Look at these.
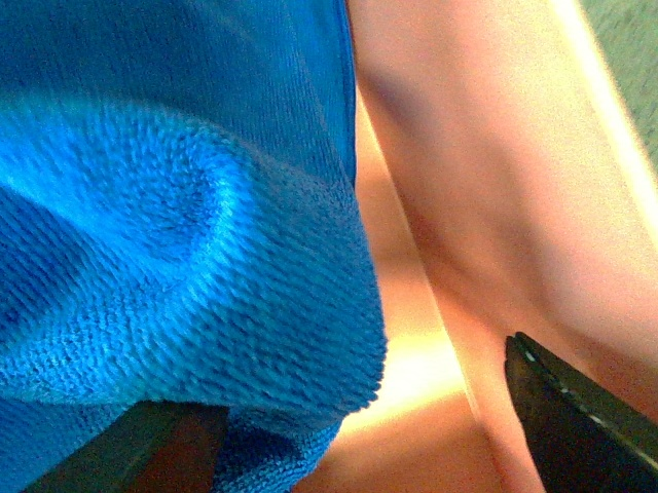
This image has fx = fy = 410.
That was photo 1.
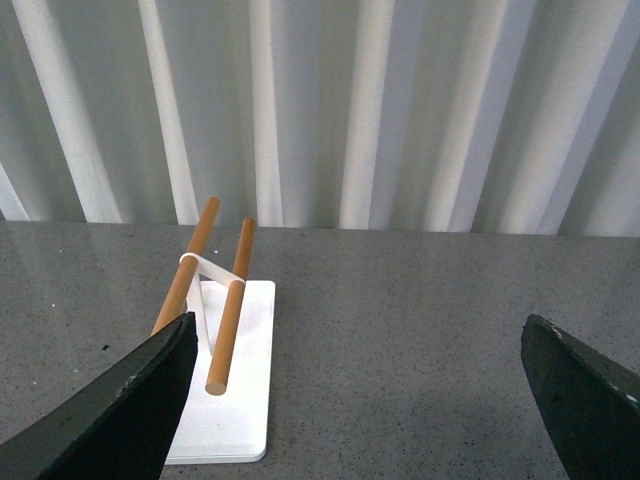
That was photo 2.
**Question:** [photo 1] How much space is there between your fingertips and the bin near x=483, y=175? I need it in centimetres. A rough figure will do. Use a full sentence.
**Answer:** Distance from the claw tips to the bin near x=483, y=175 is estimated at 5 centimeters.

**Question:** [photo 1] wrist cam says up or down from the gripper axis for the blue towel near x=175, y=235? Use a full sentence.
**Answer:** As shown by the wrist cam, the gripper reaches the blue towel near x=175, y=235 in aim by moving up.

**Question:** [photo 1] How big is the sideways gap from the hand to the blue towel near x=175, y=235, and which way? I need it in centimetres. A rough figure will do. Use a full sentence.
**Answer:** Centering the tool tip on the blue towel near x=175, y=235 calls for a sideways translation of 4 centimeters left.

